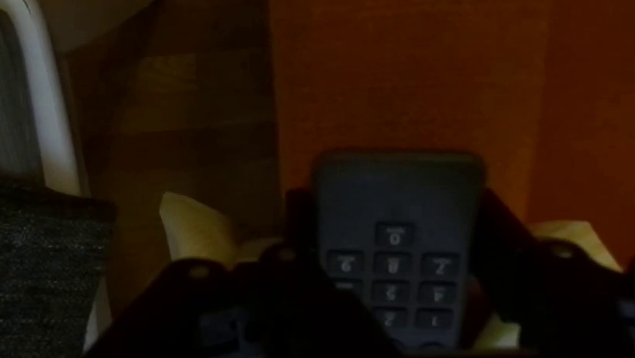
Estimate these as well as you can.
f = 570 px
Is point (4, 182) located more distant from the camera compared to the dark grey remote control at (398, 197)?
yes

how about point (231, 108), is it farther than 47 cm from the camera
yes

